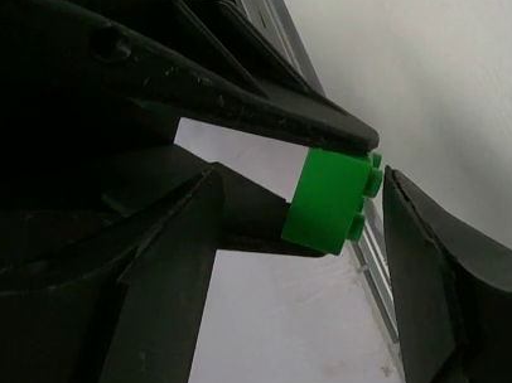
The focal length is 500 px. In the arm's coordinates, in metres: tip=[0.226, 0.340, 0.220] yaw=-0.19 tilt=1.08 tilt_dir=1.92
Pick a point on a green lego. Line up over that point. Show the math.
Green lego: pixel (336, 183)
Where the gripper would land: (302, 179)
Gap right in the picture ≈ 0.009 m
Gap up in the picture ≈ -0.001 m
Picture right, in the arm's axes = (cos(yaw), sin(yaw)) = (cos(-0.19), sin(-0.19)) = (0.982, -0.189)
Picture up, in the arm's axes = (-sin(yaw), cos(yaw)) = (0.189, 0.982)
Move = gap right · picture right + gap up · picture up = 0.009 · (0.982, -0.189) + (-0.001) · (0.189, 0.982) = (0.009, -0.003) m
Target = tip + move = (0.226, 0.340) + (0.009, -0.003) = (0.235, 0.337) m
Distance to move = √(0.009² + (-0.003)²) = 0.009 m
Lined up to begin with (within 0.02 m)? 0.009 < 0.02, so yes
